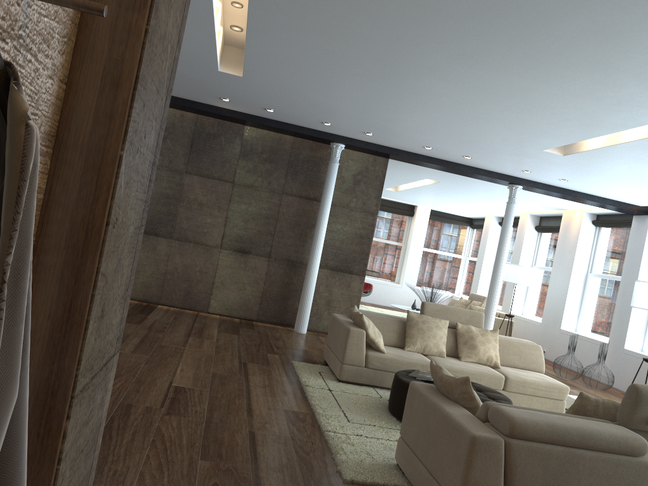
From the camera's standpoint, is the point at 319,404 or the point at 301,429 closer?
the point at 301,429

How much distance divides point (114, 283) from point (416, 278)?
1530 cm

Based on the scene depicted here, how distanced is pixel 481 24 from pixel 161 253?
5986 millimetres

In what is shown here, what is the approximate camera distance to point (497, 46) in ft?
13.2

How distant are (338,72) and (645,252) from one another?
6629 millimetres

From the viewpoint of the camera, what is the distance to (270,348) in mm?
6827

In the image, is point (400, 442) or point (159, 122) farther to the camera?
point (400, 442)

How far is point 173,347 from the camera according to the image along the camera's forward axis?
5.88 metres

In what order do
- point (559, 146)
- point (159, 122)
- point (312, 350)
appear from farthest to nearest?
point (312, 350)
point (559, 146)
point (159, 122)

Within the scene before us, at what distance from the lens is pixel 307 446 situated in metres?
3.80

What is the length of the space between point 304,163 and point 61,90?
781cm

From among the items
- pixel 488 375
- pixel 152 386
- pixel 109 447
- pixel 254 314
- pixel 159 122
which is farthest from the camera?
pixel 254 314

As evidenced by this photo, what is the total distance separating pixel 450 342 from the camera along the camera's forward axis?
21.2 ft

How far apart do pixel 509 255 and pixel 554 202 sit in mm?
3842

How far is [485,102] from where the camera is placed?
534 cm

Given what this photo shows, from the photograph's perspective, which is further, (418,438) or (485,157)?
(485,157)

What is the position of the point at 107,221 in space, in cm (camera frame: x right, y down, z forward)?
(-36, -4, 94)

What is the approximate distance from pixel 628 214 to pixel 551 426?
790 centimetres

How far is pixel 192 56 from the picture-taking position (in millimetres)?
5783

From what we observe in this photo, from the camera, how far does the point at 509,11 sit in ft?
11.4

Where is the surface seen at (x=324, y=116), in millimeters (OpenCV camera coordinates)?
(4, -1641, 7258)

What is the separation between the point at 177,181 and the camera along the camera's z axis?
8.34 metres

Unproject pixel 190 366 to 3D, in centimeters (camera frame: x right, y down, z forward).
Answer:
(-125, 115, 526)
